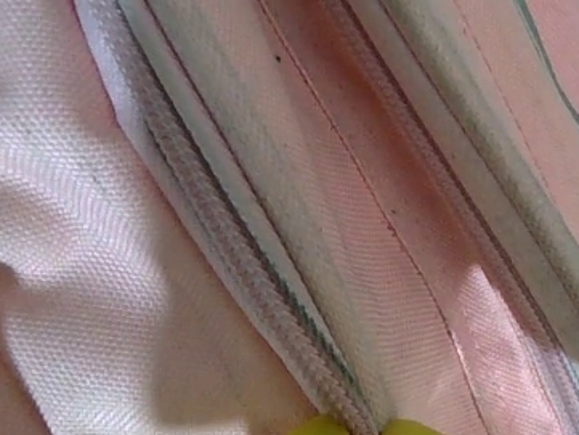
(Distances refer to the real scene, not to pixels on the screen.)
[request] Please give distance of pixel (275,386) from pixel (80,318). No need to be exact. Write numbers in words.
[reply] one inch
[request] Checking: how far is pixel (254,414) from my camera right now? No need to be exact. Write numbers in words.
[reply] four inches
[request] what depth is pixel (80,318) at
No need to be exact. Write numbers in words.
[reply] three inches
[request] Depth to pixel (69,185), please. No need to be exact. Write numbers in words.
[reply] three inches
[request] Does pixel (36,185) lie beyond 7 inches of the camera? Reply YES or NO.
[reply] NO
